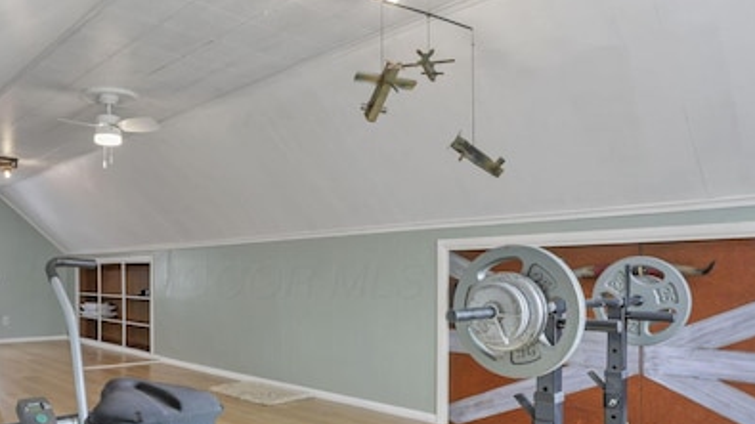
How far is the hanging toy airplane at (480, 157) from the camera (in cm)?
350.4
